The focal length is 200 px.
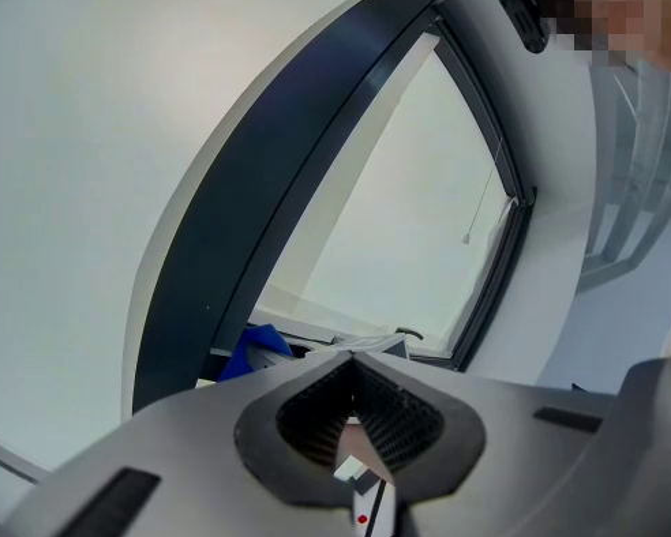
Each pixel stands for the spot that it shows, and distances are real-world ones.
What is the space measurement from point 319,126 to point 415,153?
29.9 centimetres

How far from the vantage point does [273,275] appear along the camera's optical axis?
0.338 m

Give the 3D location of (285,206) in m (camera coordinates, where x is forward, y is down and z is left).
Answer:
(0.232, -0.072, 0.059)

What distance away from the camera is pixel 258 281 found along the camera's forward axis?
244mm

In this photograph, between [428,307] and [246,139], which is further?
[428,307]

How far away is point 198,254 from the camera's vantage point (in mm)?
181

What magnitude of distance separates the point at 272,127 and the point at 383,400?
0.233 m

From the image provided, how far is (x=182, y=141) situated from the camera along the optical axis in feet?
0.654

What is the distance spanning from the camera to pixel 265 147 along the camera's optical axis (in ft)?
0.586

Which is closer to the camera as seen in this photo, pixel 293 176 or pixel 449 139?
pixel 293 176

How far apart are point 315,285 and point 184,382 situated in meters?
0.254

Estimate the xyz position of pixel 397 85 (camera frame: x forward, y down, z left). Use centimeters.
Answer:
(32.1, -38.2, -12.5)

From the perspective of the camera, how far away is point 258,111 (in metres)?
0.162

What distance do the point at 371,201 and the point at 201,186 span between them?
301mm

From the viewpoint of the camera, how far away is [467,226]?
0.576 metres

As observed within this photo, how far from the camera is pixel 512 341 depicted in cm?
60.6

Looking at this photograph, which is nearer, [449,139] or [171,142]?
[171,142]

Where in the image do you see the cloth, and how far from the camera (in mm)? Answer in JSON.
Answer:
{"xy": [267, 337], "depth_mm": 249}
